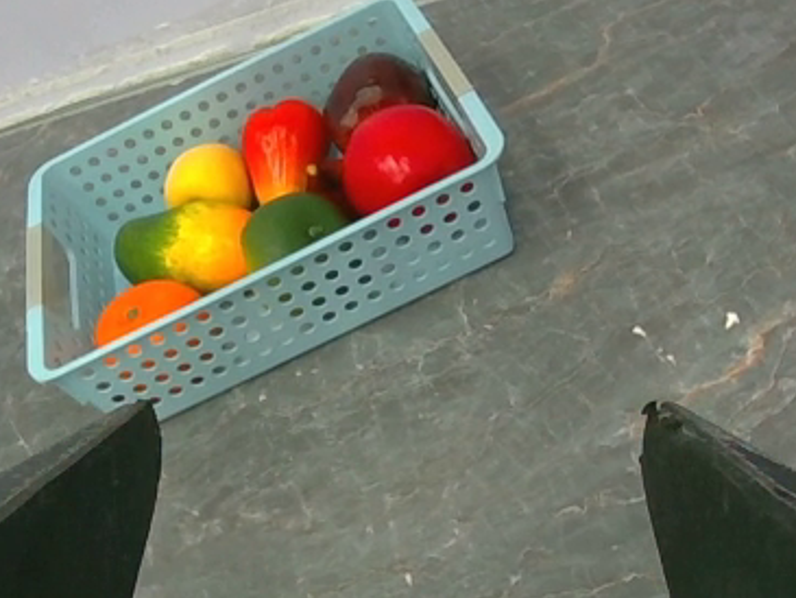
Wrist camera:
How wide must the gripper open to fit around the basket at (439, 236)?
29.5 cm
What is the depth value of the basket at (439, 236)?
48.6 cm
